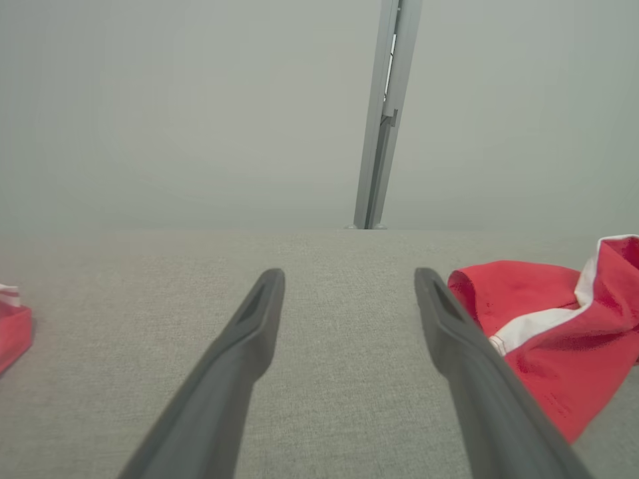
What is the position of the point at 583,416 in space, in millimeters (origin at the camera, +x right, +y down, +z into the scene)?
(162, 110, 185)

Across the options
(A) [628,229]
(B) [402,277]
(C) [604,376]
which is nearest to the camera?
(C) [604,376]

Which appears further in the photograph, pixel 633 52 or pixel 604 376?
pixel 633 52

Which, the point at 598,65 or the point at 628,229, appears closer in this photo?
the point at 598,65

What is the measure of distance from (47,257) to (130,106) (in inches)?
13.84

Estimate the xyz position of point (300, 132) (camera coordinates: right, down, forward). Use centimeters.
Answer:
(-3.6, -20.9, 65.0)

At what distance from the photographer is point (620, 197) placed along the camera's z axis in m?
0.800

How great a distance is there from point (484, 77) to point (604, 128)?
0.357 metres

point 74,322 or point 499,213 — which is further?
point 499,213

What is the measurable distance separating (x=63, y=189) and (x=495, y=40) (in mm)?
874

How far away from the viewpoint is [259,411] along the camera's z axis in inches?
8.03

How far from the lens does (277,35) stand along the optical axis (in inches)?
22.33

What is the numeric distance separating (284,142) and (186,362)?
1.648 feet

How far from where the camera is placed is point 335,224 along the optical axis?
2.482ft

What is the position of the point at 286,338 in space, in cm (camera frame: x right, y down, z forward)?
(-2.4, 7.5, 25.5)

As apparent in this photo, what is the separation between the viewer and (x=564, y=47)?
2.027ft

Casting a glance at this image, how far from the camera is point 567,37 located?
23.95 inches

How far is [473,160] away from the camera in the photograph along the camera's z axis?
72.2cm

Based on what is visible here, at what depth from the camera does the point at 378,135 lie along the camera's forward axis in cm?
67.5

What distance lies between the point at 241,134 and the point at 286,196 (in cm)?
15.1

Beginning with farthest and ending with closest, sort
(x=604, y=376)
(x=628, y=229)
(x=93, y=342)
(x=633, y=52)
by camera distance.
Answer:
1. (x=628, y=229)
2. (x=633, y=52)
3. (x=93, y=342)
4. (x=604, y=376)

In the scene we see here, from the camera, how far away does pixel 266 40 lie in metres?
0.569

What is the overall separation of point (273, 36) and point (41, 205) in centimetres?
53.2
